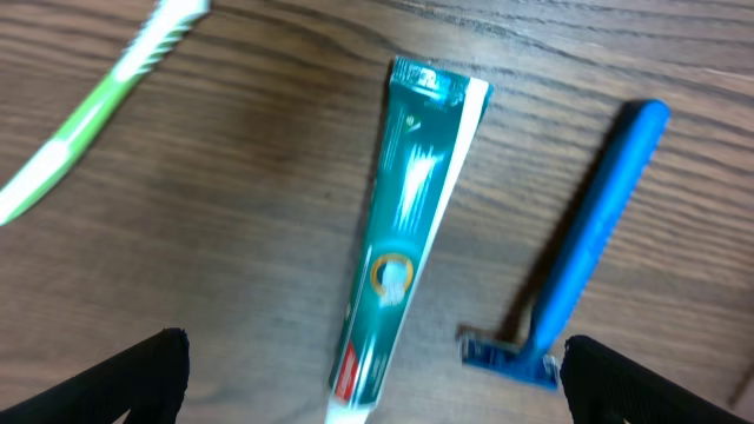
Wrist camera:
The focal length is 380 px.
**Which piece, right or left, would the green toothbrush at pixel (x=19, y=190) land in if the picture were sliced top to bottom at a point between the green toothbrush at pixel (x=19, y=190) and the blue razor at pixel (x=524, y=364)?**
Left

**Pushing the green toothbrush at pixel (x=19, y=190) over toward the blue razor at pixel (x=524, y=364): right or left, camera view?**
Right

